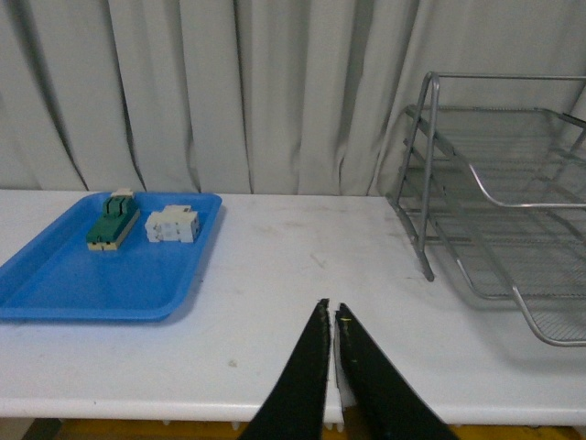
### Which sits closer to the camera, the white block located at [172, 225] or the point at [531, 145], in this frame?
The white block located at [172, 225].

### Which sits closer to the camera, the rack located at [494, 197] or the flat blue tray located at [101, 266], in this frame?
The rack.

### Which sits closer to the camera, the point at [282, 193] or the green-and-cream switch located at [113, 220], in this frame?
The green-and-cream switch located at [113, 220].

### Which sits closer to the camera, the point at [20, 386] or the point at [364, 249], in this frame?
The point at [20, 386].

